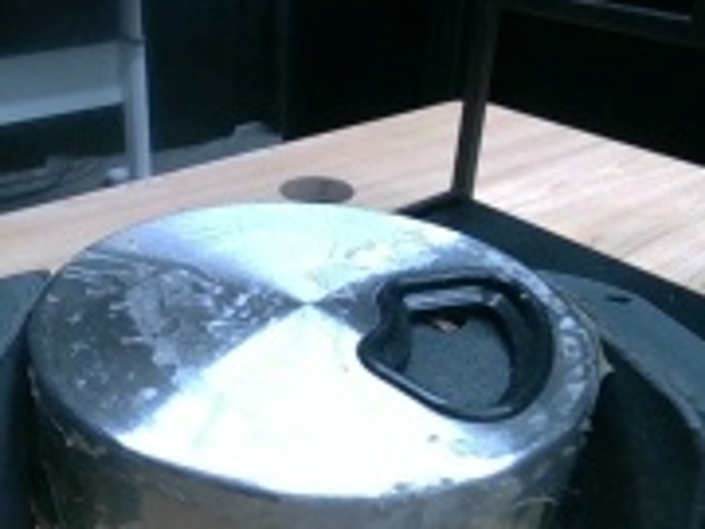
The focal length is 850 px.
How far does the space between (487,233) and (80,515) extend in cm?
43.3

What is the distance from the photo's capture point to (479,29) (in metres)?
0.475

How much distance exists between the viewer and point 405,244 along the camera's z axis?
0.297 feet

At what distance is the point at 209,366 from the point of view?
0.069 m

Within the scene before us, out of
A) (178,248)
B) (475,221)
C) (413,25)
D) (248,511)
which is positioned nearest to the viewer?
(248,511)

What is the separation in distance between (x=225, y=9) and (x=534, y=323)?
2.329 m

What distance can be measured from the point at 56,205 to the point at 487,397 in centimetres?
49.4

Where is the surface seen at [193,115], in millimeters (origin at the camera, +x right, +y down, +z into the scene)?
(-444, -413, 2334)

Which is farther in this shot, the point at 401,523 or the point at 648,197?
the point at 648,197

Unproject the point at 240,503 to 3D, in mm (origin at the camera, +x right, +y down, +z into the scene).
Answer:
(-8, 17, 58)

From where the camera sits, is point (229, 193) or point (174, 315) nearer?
point (174, 315)

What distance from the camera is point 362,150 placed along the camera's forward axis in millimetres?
650

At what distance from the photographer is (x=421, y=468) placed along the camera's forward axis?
6.1cm

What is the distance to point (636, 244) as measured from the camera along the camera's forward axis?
50.2cm

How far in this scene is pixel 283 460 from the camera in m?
0.060

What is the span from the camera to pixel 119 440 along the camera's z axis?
0.200 feet

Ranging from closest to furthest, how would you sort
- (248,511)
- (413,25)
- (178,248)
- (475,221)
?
(248,511) < (178,248) < (475,221) < (413,25)

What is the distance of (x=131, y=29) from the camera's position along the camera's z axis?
193.4 centimetres

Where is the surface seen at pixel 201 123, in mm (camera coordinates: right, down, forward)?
(-427, -395, 2362)

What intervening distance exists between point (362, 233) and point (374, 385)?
0.087ft

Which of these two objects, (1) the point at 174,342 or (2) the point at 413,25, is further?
(2) the point at 413,25

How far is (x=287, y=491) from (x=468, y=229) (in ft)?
1.442
